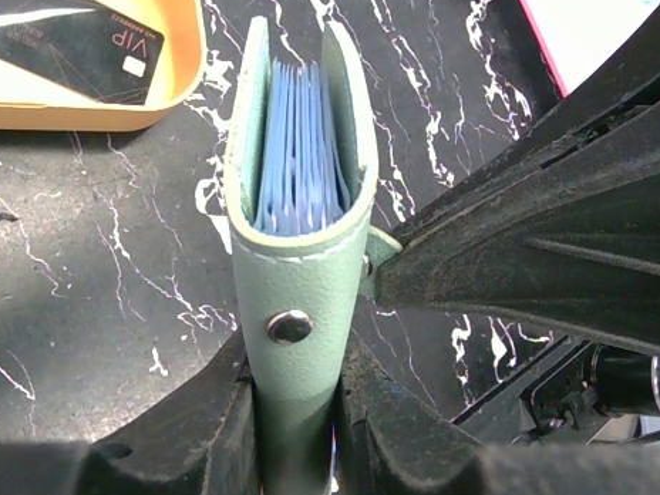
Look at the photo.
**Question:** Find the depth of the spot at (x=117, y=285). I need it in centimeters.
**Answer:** roughly 31.5 centimeters

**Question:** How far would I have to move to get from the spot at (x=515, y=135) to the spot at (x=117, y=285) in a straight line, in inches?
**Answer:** roughly 14.1 inches

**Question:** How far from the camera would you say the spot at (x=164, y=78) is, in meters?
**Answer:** roughly 0.338 meters

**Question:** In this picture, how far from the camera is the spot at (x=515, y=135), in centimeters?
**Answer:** roughly 52.6 centimeters

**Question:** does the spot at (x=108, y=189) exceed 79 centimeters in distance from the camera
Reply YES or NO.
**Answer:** NO

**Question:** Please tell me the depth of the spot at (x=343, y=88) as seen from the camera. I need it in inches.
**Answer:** roughly 4.4 inches

